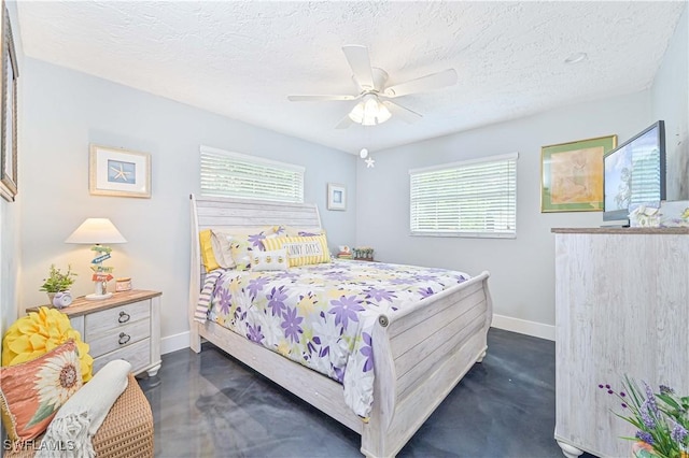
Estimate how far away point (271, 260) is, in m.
2.939
